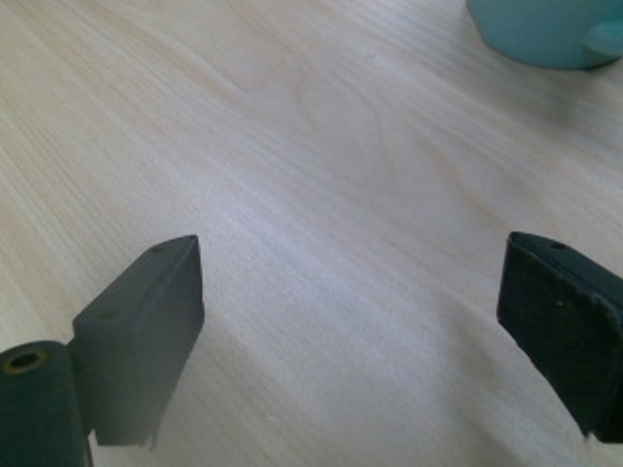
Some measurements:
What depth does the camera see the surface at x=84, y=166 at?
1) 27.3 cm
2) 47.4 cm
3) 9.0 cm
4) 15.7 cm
4
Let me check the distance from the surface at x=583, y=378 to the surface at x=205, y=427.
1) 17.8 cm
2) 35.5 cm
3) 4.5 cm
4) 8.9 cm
4
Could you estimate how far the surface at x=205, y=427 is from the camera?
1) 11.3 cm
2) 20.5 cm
1
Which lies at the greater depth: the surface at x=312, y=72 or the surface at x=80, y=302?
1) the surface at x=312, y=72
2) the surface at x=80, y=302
1
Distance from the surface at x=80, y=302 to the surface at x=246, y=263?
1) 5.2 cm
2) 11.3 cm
1
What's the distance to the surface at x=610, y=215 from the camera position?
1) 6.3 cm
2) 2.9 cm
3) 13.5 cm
3
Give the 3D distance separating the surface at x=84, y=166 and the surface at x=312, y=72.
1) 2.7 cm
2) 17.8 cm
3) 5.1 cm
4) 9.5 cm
4
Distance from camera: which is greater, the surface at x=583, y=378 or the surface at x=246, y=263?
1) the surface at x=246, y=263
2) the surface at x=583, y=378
1
